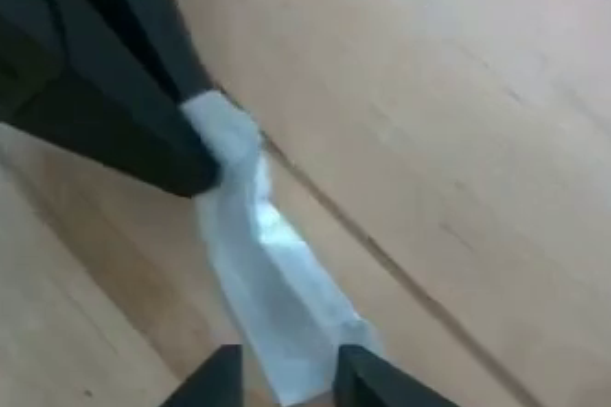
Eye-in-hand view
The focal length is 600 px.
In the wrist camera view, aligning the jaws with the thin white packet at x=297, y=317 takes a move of 0.1 cm left and 0.9 cm up.
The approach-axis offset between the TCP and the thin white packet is 0.7 cm.
